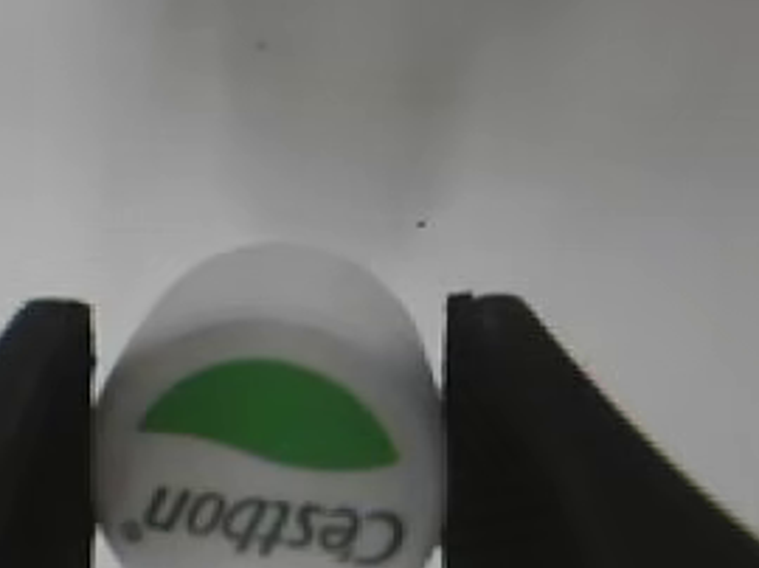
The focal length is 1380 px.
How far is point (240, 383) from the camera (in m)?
0.10
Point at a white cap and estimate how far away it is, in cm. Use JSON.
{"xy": [268, 445], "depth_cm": 10.5}
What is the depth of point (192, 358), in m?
0.10
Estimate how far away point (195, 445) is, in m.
0.11
